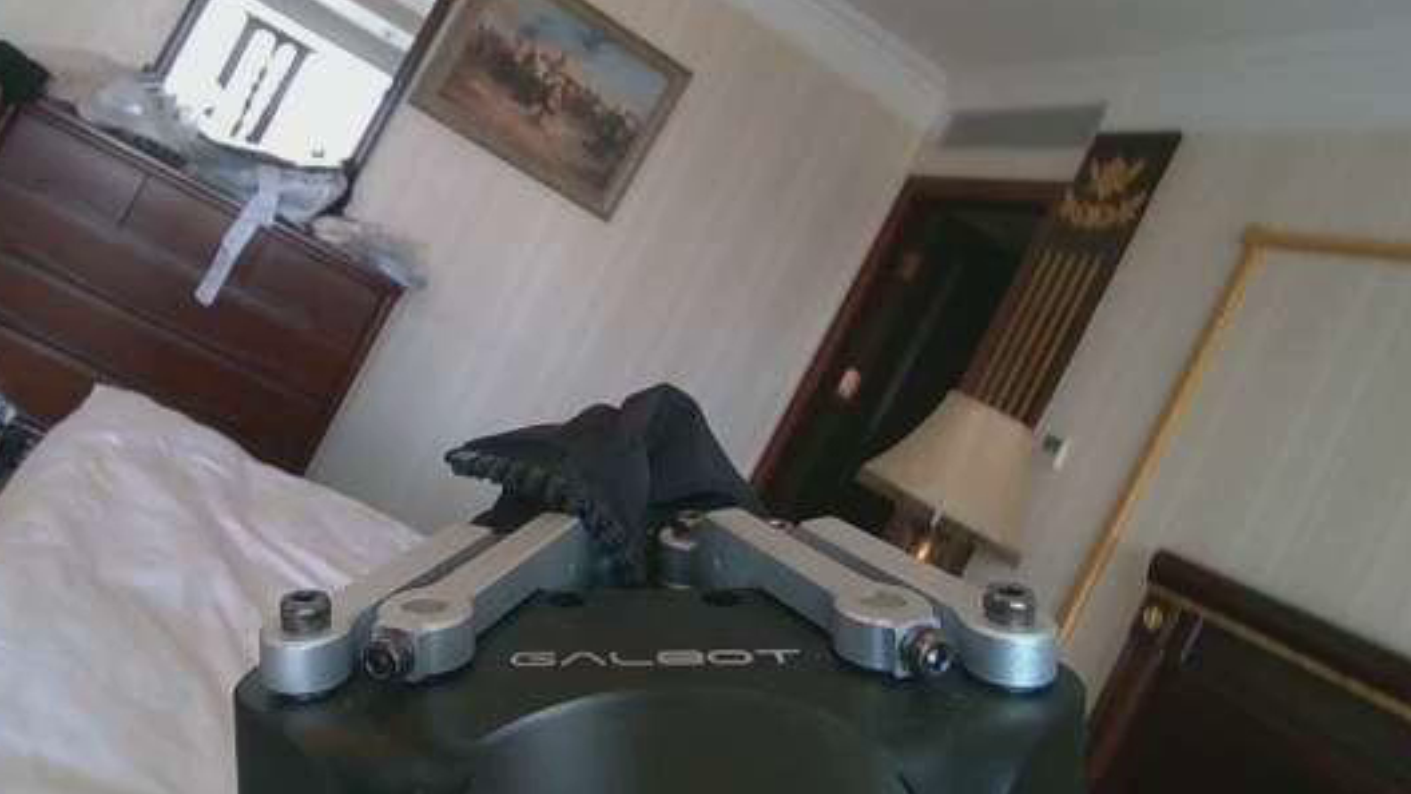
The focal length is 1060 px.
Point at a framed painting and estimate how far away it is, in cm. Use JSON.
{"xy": [549, 81], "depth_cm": 362.4}
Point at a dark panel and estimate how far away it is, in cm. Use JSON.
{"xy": [1094, 215], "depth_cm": 304.8}
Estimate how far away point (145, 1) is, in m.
3.239
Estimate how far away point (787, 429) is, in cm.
394.9
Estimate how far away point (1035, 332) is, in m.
3.032
